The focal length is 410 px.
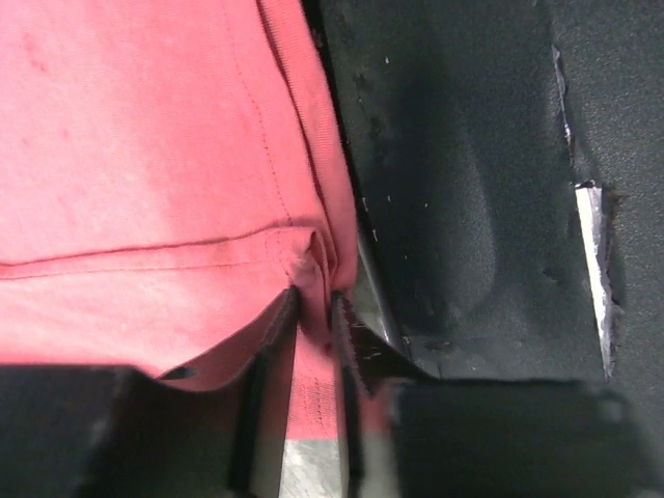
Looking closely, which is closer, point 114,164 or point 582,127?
point 582,127

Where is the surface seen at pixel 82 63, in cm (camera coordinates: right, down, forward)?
(-9.1, -6.9, 14.7)

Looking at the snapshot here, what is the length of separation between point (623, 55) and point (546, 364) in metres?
0.090

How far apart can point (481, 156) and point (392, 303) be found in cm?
5.7

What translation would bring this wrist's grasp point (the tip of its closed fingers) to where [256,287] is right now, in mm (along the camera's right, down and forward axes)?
(-23, -4, 9)

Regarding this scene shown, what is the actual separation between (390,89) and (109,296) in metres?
0.157

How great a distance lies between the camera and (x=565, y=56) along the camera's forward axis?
9.9 cm

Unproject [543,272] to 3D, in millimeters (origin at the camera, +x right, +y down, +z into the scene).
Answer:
(63, 6, 120)

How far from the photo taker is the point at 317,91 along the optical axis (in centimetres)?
12.1

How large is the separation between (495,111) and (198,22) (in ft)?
0.309

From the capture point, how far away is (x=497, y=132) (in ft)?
0.363

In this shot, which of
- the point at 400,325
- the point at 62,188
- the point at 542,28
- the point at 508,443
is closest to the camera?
the point at 508,443

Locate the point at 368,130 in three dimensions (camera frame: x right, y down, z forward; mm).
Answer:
(12, -37, 123)

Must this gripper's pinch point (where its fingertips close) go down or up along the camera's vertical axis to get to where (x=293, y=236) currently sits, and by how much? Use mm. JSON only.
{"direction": "up", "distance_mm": 23}

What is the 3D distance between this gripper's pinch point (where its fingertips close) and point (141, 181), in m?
0.081

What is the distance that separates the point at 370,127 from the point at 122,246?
0.391 ft

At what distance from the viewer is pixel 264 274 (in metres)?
0.154

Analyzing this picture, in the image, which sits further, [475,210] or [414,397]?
[475,210]

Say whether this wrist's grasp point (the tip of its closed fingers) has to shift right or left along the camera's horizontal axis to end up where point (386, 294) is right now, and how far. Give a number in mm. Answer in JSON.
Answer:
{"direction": "right", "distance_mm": 25}

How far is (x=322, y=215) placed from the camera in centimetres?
13.4

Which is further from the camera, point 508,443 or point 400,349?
point 400,349

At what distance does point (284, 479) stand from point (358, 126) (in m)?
0.171

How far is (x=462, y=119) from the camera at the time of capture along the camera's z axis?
0.113 m

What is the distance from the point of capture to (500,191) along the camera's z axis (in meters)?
0.116

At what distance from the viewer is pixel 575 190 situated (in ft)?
0.357

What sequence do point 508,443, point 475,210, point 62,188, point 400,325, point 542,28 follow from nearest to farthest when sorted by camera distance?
1. point 508,443
2. point 542,28
3. point 475,210
4. point 400,325
5. point 62,188

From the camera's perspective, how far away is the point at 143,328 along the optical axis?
190mm
